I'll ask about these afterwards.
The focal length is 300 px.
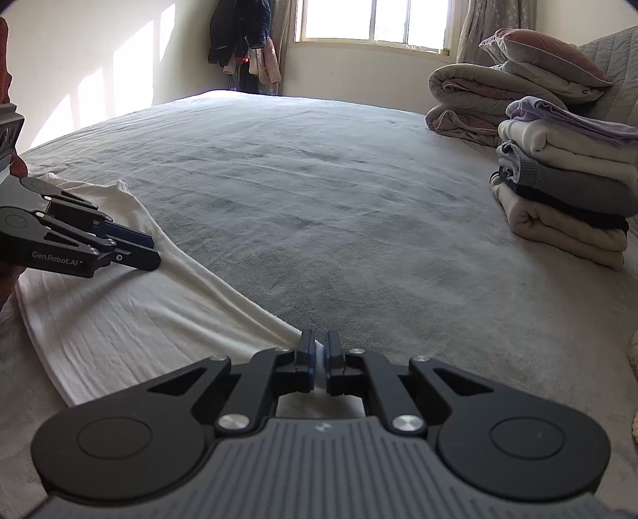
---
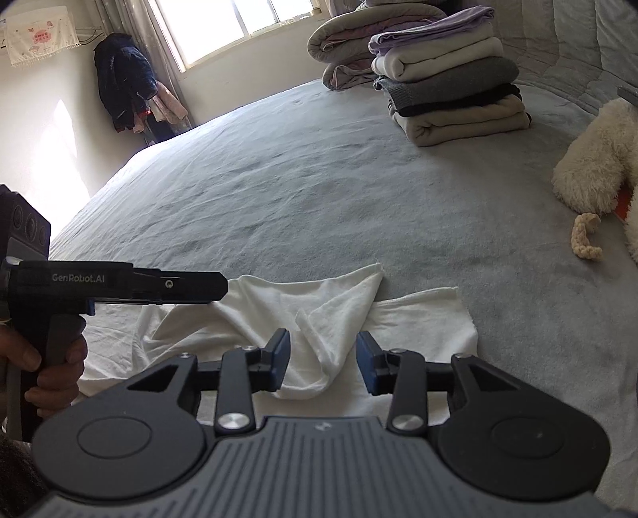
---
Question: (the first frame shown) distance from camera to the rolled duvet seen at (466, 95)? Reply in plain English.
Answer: The camera is separated from the rolled duvet seen at (466, 95) by 760 mm.

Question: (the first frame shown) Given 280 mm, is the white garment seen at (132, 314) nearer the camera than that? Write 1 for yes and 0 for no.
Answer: 1

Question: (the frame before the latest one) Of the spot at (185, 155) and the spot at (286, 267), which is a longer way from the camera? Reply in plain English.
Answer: Looking at the spot at (185, 155) and the spot at (286, 267), the one further back is the spot at (185, 155).

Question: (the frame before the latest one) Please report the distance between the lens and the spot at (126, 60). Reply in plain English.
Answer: The range from the camera to the spot at (126, 60) is 1417 mm.

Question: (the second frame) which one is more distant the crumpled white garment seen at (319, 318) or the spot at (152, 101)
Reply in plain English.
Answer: For the crumpled white garment seen at (319, 318) versus the spot at (152, 101), the deeper object is the spot at (152, 101).

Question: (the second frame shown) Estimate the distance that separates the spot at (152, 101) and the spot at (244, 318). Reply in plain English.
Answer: The direct distance between the spot at (152, 101) and the spot at (244, 318) works out to 2792 mm.

